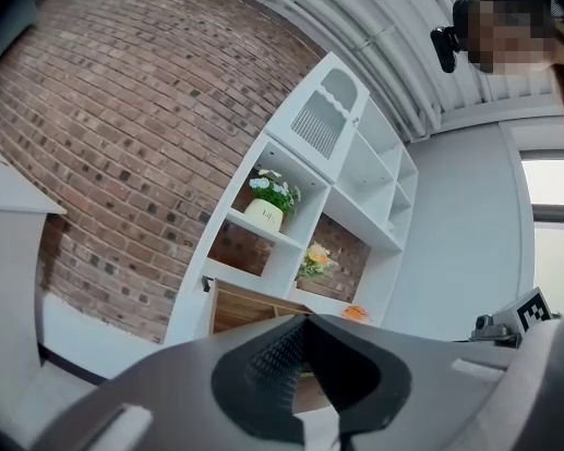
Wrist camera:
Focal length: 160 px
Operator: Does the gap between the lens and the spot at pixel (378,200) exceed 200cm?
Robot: no
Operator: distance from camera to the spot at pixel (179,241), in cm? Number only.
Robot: 63.9
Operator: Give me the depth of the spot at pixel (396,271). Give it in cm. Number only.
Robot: 83.2
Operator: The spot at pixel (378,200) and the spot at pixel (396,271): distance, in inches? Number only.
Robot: 17.9
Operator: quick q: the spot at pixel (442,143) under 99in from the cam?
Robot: yes
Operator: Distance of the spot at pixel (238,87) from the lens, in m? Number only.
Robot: 0.720
